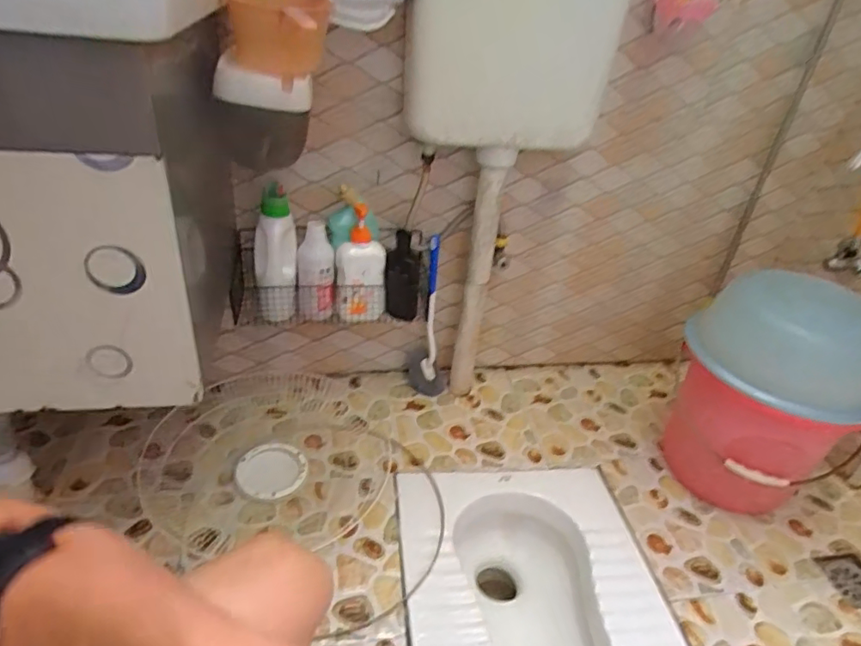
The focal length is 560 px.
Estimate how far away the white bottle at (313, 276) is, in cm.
99.1
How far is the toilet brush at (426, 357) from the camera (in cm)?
117.8
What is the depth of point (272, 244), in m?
0.950
